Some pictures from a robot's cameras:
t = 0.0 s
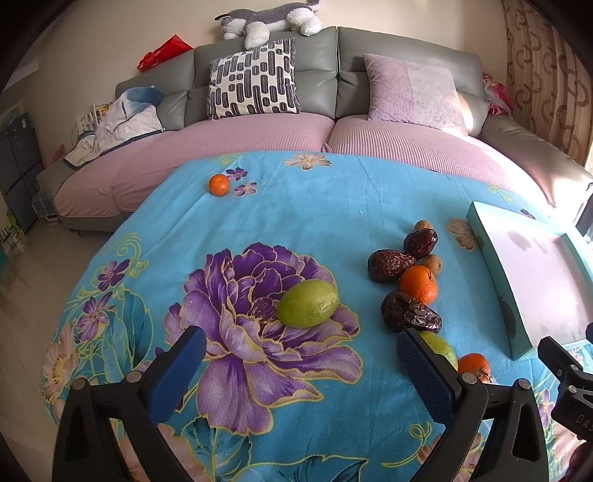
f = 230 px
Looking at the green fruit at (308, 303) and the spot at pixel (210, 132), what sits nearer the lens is the green fruit at (308, 303).
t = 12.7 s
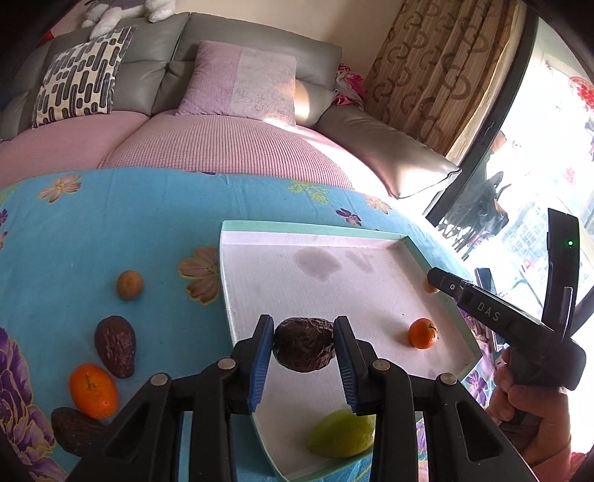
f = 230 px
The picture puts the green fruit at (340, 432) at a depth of 0.12 m.
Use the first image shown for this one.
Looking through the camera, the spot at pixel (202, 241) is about 0.27 m away.
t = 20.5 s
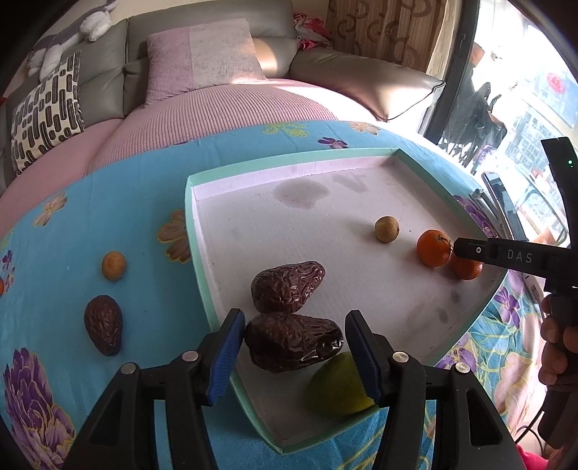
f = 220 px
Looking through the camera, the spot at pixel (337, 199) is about 0.23 m away.
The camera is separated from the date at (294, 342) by 0.09 m.
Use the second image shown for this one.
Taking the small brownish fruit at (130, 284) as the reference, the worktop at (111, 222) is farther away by 0.04 m.
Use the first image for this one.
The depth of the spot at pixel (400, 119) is 0.68 m.
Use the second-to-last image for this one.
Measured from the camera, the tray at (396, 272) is 0.32 m away.
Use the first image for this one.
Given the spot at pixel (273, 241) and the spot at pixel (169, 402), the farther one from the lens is the spot at pixel (273, 241).
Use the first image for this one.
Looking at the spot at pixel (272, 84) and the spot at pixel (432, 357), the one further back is the spot at pixel (272, 84).
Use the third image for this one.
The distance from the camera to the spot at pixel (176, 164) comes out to 0.26 m.
